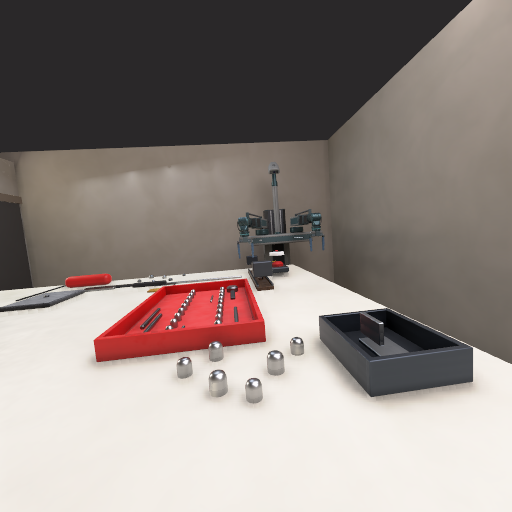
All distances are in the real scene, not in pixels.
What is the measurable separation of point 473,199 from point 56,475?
166.2 cm

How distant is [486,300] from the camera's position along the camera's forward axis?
1.17 metres

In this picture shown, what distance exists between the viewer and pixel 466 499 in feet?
0.78

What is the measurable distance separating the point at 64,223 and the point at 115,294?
180.7 cm

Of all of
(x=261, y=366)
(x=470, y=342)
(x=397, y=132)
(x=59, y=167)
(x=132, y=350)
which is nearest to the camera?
(x=261, y=366)

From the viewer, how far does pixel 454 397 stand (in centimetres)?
37.3

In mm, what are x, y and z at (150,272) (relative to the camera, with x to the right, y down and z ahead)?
(-1148, 180, 2669)

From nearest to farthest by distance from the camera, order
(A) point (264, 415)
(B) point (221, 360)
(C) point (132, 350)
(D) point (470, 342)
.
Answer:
(A) point (264, 415)
(B) point (221, 360)
(C) point (132, 350)
(D) point (470, 342)

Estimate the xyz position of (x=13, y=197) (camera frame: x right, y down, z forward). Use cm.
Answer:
(-229.9, -55.5, 232.5)

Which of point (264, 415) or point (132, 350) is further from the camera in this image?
point (132, 350)

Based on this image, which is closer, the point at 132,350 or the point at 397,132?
the point at 132,350

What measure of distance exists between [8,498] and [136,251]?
259.0cm

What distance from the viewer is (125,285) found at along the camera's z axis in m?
1.51

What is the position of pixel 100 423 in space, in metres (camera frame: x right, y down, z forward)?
(-0.238, 0.256, 0.375)

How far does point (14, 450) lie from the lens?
13.24 inches

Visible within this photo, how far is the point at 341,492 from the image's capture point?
0.826 ft

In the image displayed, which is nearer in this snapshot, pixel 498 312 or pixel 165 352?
pixel 165 352

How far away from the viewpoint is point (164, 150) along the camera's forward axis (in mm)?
2580

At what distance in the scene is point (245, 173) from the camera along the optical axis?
2.69m

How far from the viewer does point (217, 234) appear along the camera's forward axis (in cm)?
271.3

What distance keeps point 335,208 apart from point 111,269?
2515 millimetres

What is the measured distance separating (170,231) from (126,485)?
8.394 feet

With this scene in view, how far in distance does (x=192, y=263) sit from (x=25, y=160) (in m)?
1.92
